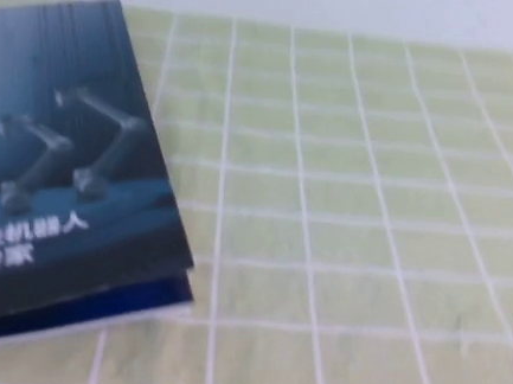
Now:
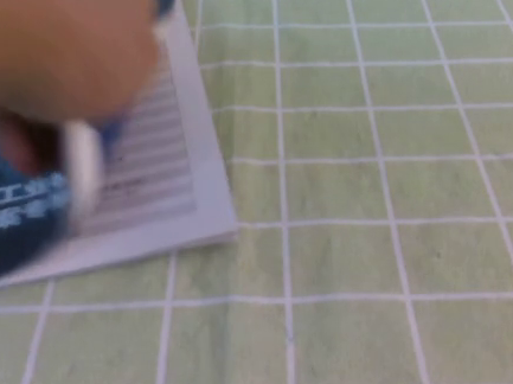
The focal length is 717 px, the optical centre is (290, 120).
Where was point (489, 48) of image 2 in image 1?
[419, 173]
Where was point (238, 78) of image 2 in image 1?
[185, 174]
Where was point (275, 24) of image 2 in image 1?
[226, 127]
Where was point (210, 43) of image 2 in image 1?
[162, 137]
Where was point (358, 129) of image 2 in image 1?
[292, 235]
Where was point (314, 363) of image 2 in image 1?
out of view
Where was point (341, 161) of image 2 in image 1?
[273, 264]
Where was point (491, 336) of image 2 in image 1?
out of view
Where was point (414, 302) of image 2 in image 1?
out of view
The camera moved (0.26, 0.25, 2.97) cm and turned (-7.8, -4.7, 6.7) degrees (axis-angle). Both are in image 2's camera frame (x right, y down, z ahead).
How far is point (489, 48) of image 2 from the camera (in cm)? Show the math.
Same point in image 1: (419, 173)
Lens distortion: small
With the camera's turn undone = (419, 173) rotated by (7.8, 4.7, -6.7) degrees = (481, 56)
Shift in x = 481 - 489 = -8 px, too small to triangulate
Estimated depth ≈ 43.8 cm
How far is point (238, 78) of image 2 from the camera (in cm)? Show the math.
Same point in image 1: (185, 174)
Lens distortion: small
With the camera's turn undone = (185, 174) rotated by (7.8, 4.7, -6.7) degrees = (246, 85)
Shift in x = 246 - 238 = 8 px, too small to triangulate
Estimated depth ≈ 41.2 cm
